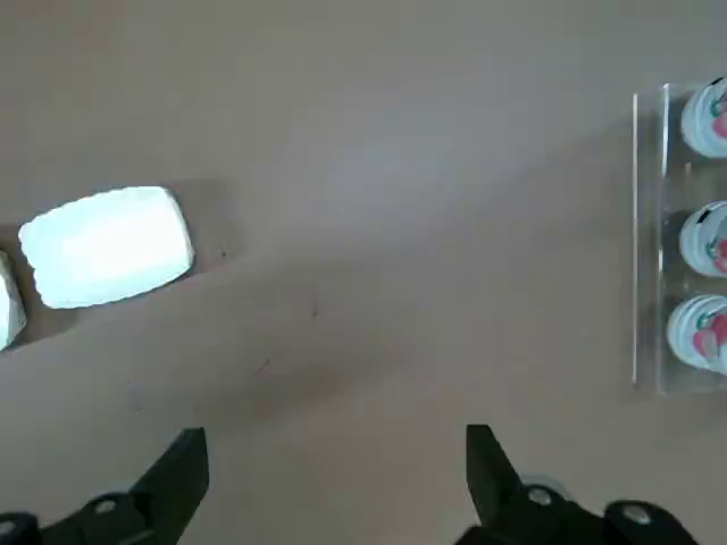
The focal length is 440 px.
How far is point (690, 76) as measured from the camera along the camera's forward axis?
0.409 m

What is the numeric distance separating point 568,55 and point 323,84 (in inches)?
8.99

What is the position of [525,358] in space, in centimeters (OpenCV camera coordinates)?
(16.0, 8.3, 43.7)

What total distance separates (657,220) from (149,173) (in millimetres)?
485

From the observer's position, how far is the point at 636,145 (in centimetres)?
41.6

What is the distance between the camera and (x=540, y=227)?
422 mm

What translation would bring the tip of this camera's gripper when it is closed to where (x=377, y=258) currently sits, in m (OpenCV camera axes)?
(0.021, -0.070, 0.263)

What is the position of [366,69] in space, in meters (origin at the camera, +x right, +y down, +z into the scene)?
(0.001, -0.186, 0.398)

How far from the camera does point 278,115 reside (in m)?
0.400

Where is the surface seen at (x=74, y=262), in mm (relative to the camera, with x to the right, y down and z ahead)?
(-242, -10, 364)

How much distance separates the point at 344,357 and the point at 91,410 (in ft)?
0.824

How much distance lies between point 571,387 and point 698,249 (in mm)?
171

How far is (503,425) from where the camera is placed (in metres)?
0.444

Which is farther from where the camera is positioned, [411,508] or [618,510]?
[411,508]

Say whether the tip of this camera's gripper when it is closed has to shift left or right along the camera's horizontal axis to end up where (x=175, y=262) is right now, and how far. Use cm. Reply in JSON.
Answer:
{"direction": "left", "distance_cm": 15.1}

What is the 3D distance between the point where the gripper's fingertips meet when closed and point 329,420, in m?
0.295

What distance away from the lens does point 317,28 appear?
0.392m

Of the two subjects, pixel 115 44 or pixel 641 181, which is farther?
pixel 641 181

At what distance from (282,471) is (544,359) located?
0.937 feet

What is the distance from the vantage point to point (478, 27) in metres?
0.398

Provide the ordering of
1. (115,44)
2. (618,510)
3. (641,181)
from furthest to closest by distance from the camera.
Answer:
1. (641,181)
2. (115,44)
3. (618,510)

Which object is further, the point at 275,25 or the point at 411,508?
the point at 411,508

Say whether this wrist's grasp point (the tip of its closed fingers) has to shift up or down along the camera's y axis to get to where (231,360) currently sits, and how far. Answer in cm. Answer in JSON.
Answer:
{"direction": "down", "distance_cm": 2.9}

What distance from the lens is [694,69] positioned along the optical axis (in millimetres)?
409

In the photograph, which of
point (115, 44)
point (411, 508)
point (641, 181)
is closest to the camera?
point (115, 44)

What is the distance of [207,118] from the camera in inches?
15.65

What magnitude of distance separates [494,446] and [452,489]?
0.376 meters
